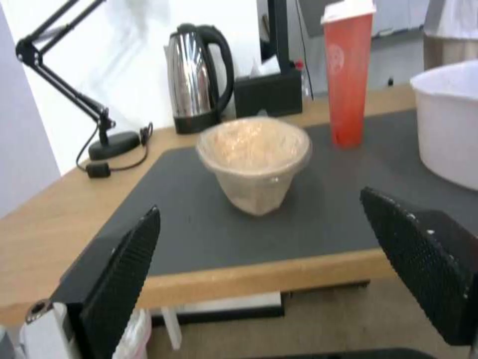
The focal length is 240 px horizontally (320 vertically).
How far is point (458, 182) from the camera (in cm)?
31.9
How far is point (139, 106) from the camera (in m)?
0.922
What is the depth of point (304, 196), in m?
0.358
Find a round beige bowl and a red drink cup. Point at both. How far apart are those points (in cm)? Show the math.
Round beige bowl: pixel (254, 159), depth ≈ 43.1 cm
Red drink cup: pixel (347, 75), depth ≈ 43.2 cm
Gap across the image ≈ 20.1 cm
Depth gap = 43.2 - 43.1 = 0.1 cm
Total distance = √(gap across the image² + depth gap²) = √(20.1² + 0.1²) = 20.1 cm
